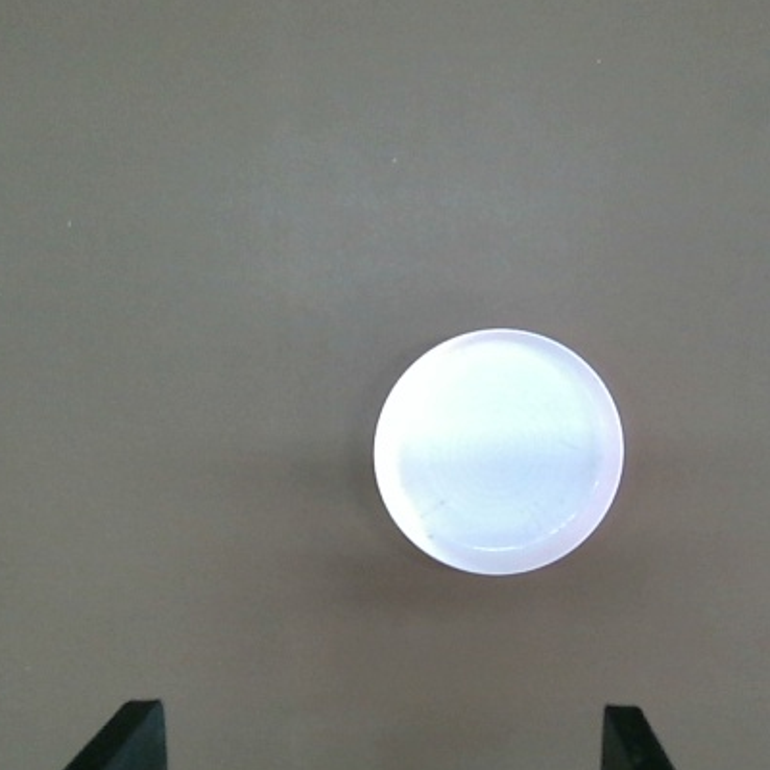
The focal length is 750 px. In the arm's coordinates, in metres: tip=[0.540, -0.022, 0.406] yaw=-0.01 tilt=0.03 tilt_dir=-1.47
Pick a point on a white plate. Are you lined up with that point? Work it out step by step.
White plate: pixel (498, 431)
Where the gripper would land: (419, 456)
Error right in the image ≈ 0.060 m
Error up in the image ≈ 0.019 m
Image right, in the arm's axes = (cos(yaw), sin(yaw)) = (cos(-0.01), sin(-0.01)) = (1.000, -0.010)
Image up, in the arm's axes = (-sin(yaw), cos(yaw)) = (0.010, 1.000)
Move = error right × image right + error up × image up = 0.060 × (1.000, -0.010) + 0.019 × (0.010, 1.000) = (0.060, 0.018) m
Target = tip + move = (0.540, -0.022) + (0.060, 0.018) = (0.600, -0.004) m
Distance to move = √(0.060² + 0.018²) = 0.063 m
Lined up (within 0.02 m)? 0.063 ≥ 0.02, so no
